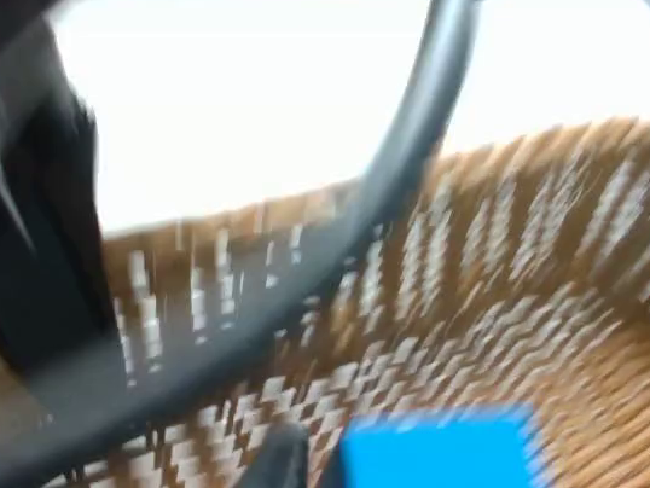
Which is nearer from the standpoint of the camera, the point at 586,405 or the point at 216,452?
the point at 216,452

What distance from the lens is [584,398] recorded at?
1.238ft

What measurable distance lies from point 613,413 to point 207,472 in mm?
207

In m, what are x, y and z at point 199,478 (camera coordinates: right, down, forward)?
(-0.053, 0.101, 0.312)

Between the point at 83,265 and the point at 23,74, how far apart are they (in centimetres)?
4.7

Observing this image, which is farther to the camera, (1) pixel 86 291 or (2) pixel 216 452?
(2) pixel 216 452

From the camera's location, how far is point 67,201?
7.03 inches

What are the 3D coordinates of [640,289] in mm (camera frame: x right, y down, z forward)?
(174, 25, 406)

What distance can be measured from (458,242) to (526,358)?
0.272ft

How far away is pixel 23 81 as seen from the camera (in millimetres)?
168

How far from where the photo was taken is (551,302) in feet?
1.357

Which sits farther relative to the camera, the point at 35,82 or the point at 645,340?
the point at 645,340

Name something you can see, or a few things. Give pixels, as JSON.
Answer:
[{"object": "blue cube", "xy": [444, 477]}]

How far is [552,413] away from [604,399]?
32 mm

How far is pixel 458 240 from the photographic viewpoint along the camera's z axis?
35.1cm

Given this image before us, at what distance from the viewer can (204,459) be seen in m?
0.318

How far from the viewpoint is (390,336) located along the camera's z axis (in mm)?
372

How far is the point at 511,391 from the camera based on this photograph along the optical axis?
0.373 metres
